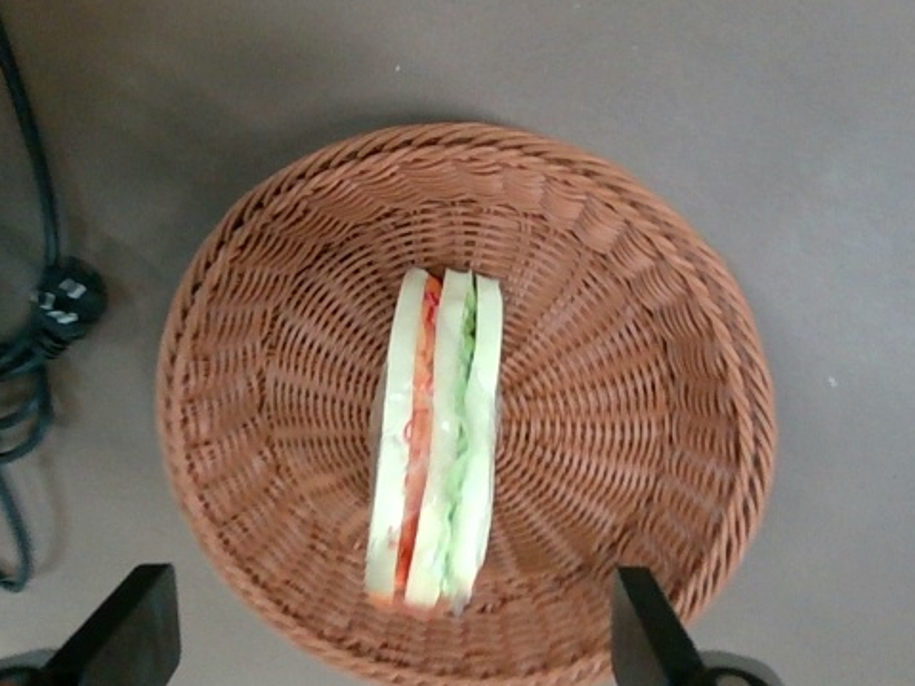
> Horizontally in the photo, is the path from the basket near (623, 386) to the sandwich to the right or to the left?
left
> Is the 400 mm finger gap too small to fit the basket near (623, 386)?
nope
